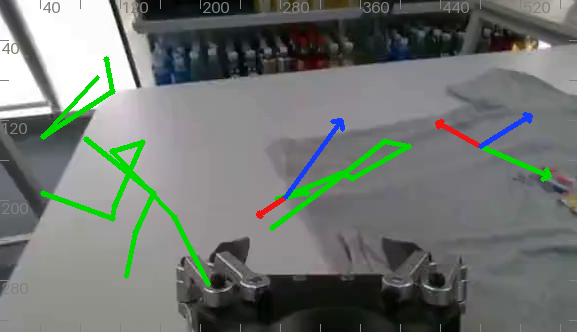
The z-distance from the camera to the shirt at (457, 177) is 40.4 cm.
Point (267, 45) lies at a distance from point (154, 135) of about 105.7 cm.
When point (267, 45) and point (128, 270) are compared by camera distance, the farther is point (267, 45).
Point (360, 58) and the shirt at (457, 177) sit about 118.4 cm from each other.
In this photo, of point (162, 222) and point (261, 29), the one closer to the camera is point (162, 222).
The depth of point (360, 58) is 147.3 cm.
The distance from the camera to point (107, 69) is 183.6 cm.
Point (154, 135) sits 49.4 cm from the camera.
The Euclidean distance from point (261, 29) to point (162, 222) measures 133.9 cm.
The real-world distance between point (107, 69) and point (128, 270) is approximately 185.3 cm.
